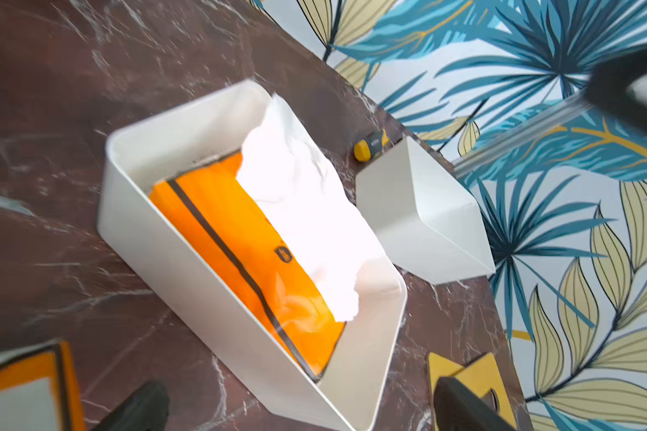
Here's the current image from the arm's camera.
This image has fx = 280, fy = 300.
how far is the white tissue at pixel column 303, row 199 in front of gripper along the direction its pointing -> About 12.3 cm along the axis.
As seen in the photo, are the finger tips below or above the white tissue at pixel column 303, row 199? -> In the photo, the finger tips are below the white tissue at pixel column 303, row 199.
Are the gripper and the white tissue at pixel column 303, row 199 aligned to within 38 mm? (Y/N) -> Y.
